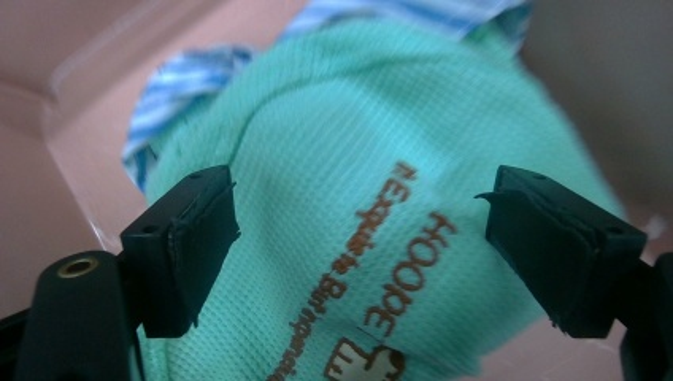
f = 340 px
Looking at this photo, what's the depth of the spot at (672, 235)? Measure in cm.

It's about 11.6 cm away.

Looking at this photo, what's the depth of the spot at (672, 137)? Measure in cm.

It's about 11.3 cm away.

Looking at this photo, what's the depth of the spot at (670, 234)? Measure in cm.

It's about 11.6 cm away.

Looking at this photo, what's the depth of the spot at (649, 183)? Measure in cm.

It's about 11.7 cm away.

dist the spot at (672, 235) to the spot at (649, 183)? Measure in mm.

roughly 19 mm

